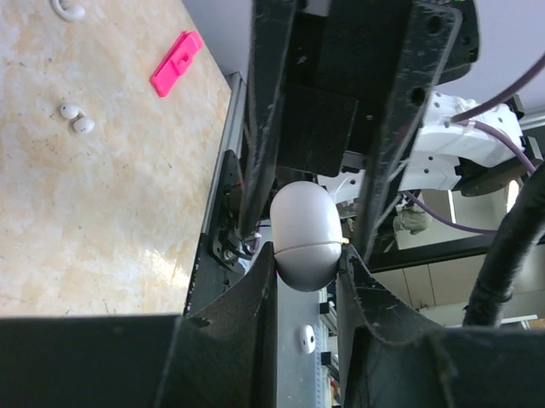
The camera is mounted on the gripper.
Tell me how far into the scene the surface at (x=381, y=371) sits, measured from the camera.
5.9 centimeters

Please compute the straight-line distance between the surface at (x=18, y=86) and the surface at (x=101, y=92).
8.8 centimeters

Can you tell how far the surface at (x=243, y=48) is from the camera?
70.4 centimeters

